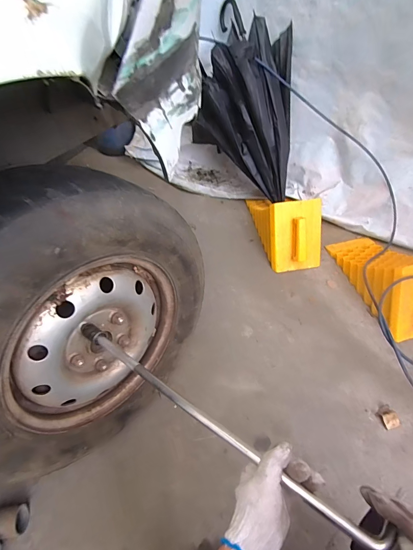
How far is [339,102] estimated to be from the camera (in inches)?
50.80

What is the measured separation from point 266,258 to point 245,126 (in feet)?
1.591

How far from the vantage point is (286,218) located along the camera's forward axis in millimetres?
1136

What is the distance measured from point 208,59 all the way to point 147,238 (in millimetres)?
1016

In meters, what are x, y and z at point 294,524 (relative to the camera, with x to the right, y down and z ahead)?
(0.197, 0.562, 0.646)

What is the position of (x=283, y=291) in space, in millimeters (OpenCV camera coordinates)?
(279, 62, 1129)

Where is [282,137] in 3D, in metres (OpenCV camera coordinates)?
(0.286, -0.502, 1.221)

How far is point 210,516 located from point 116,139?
1.566 metres

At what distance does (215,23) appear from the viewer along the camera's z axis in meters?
1.351

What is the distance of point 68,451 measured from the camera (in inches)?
24.53

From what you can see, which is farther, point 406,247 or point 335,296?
point 406,247

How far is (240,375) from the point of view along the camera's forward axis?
0.889m

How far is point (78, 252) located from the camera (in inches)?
19.13

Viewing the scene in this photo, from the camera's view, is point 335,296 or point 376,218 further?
point 376,218

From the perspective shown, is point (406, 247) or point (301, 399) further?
point (406, 247)

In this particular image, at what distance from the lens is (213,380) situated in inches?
34.62

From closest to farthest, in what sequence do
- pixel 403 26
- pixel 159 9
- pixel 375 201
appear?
pixel 159 9
pixel 403 26
pixel 375 201

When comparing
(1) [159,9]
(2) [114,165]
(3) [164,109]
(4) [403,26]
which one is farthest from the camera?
(2) [114,165]

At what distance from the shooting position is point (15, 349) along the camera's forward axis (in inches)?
19.28

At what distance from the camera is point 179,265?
2.235 feet

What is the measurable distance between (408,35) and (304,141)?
1.530 feet

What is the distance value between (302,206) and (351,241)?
0.976 ft

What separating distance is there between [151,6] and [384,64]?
1.026m
